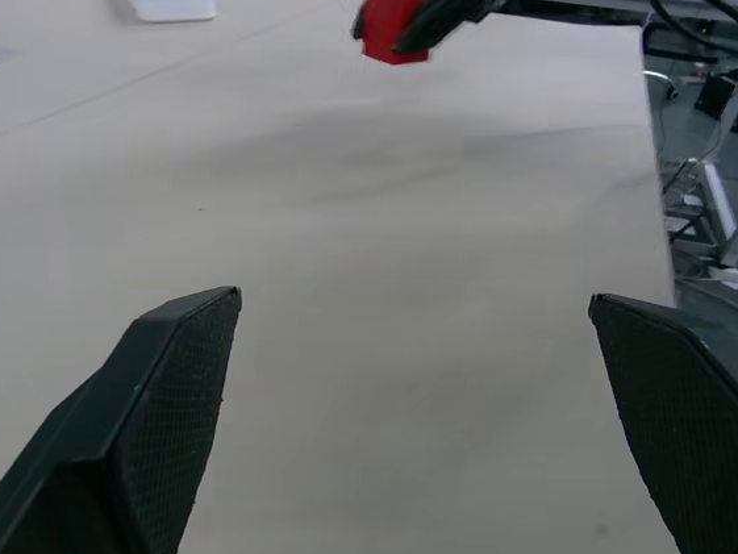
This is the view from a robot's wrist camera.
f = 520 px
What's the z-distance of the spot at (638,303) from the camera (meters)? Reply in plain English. That's 0.089 m.
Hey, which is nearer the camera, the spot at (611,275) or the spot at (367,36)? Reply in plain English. Should be the spot at (611,275).
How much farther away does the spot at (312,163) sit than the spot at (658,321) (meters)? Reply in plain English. 0.243 m behind.
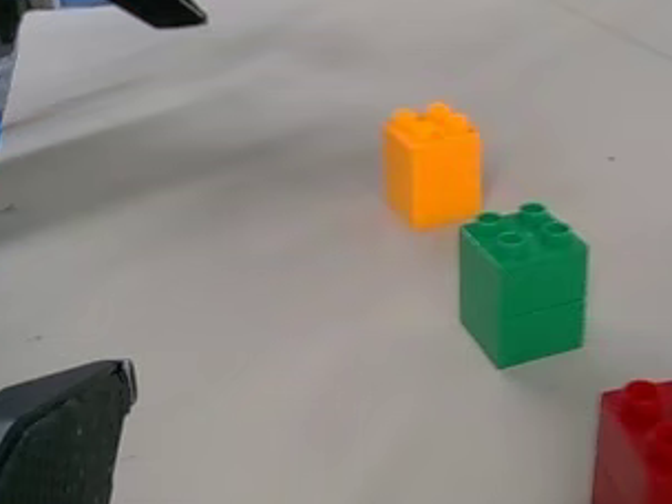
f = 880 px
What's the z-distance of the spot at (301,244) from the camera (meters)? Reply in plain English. That's 0.361 m.
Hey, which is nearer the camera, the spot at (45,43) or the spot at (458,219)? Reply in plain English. Should be the spot at (458,219).
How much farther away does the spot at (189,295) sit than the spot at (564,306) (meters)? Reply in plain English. 0.067 m behind.
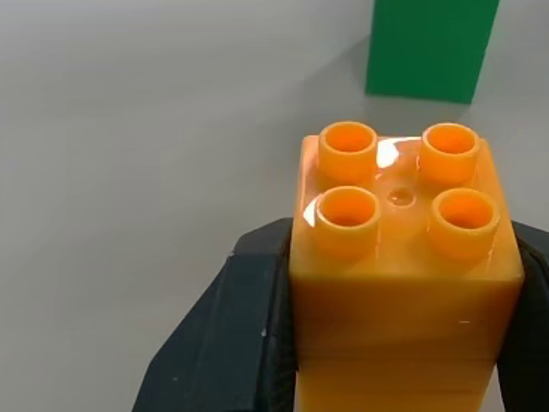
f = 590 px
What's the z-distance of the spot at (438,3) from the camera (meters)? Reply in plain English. That's 0.149 m.
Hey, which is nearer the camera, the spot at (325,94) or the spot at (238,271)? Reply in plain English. Should be the spot at (238,271).
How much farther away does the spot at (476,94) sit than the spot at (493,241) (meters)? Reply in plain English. 0.092 m behind.
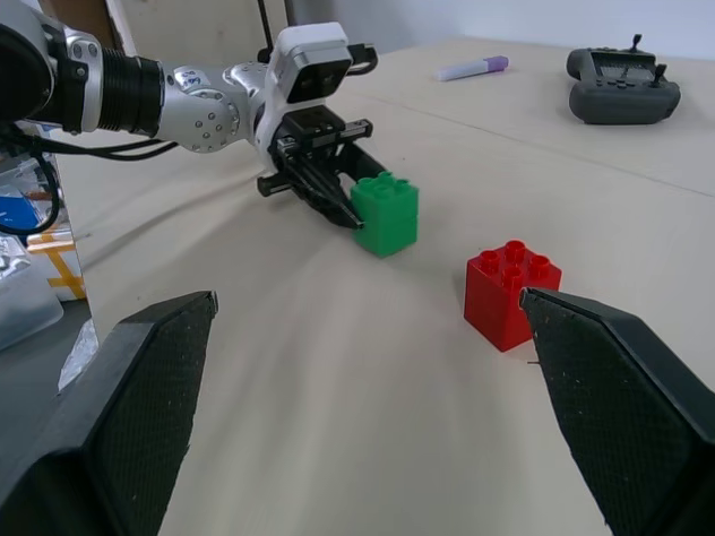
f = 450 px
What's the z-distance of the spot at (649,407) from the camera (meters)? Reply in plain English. That's 0.063 m.
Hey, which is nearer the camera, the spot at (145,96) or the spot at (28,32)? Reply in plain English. Should be the spot at (28,32).
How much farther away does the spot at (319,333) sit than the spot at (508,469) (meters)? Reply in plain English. 0.073 m behind.
